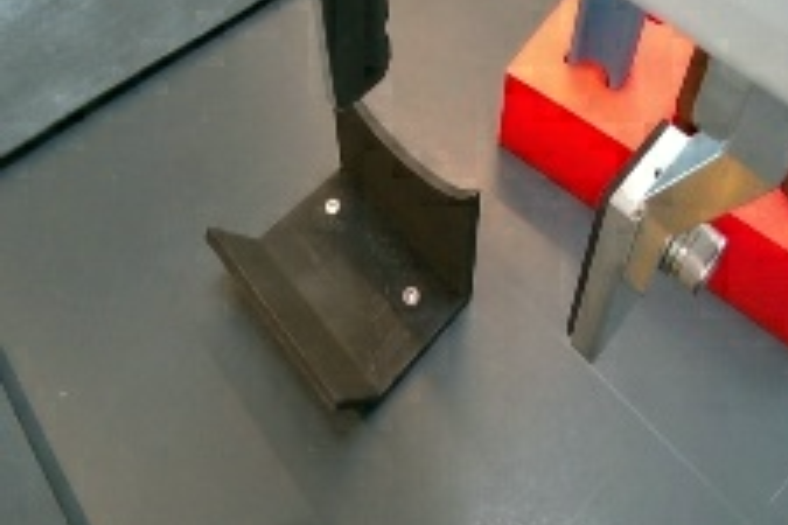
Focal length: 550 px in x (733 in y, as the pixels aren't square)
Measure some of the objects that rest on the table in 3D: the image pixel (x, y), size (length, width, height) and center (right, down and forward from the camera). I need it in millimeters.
1. black metal bracket: [372, 267]; [117, 105, 62]; [-31, 1, 325] mm

